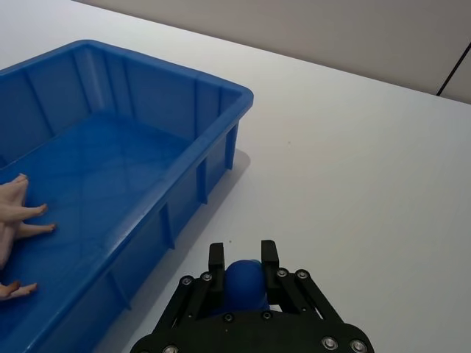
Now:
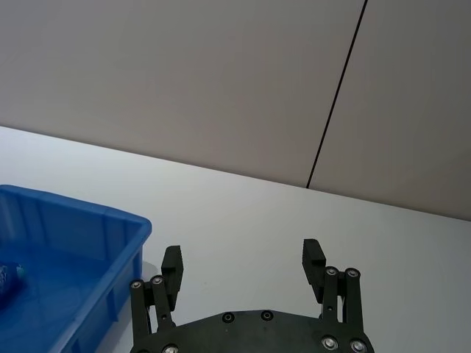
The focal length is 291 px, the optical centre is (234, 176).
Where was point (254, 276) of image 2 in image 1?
[368, 185]
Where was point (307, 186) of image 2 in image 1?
[438, 93]
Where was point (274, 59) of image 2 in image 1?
out of view
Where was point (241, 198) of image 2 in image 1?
[352, 99]
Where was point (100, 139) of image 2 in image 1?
[189, 22]
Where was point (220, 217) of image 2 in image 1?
[325, 115]
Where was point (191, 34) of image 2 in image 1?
out of view
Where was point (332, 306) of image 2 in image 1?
on the gripper
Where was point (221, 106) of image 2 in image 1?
out of view
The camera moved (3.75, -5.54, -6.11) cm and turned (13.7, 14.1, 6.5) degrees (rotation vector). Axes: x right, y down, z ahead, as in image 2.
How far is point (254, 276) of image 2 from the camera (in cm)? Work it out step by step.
Match in image 1: (368, 185)
Lens distortion: small
Corrected for the turn = (368, 185) rotated by (-13.7, -14.1, -6.5) degrees = (295, 242)
Parallax in x = 295 - 254 = 41 px
Pixels from centre = 295 - 234 = 61 px
Depth = (focal length * move right - pixels from centre * move ahead) / parallax = (291 * 3.75 - 61 * (-6.11)) / 41 = (1091.25 - (-372.71)) / 41 = 1463.96 / 41 = 35.7 cm
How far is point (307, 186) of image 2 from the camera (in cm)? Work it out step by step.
Match in image 1: (438, 93)
Lens distortion: small
Corrected for the turn = (438, 93) rotated by (-13.7, -14.1, -6.5) degrees = (334, 155)
Parallax in y = 155 - 186 = -31 px
Pixels from centre = 155 - 176 = -21 px
Depth = (focal length * move down - pixels from centre * move ahead) / parallax = (291 * (-5.54) - (-21) * (-6.11)) / (-31) = (-1612.14 - 128.31) / (-31) = -1740.45 / (-31) = 56.1 cm
